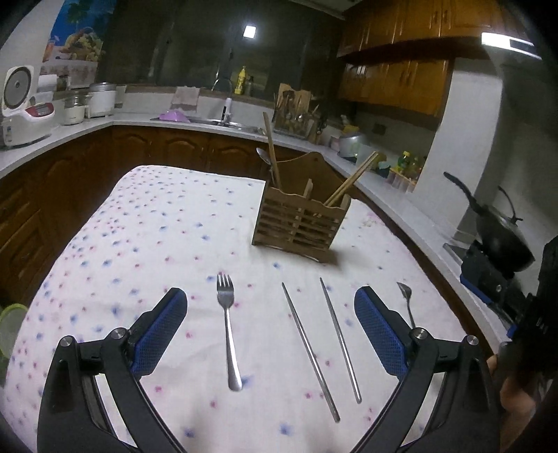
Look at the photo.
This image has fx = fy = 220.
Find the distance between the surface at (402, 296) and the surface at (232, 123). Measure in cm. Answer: Straight line: 164.6 centimeters.
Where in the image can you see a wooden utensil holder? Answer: (299, 223)
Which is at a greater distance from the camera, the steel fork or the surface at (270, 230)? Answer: I'd go with the surface at (270, 230).
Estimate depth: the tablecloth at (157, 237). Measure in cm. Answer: Maybe 33.4 centimeters.
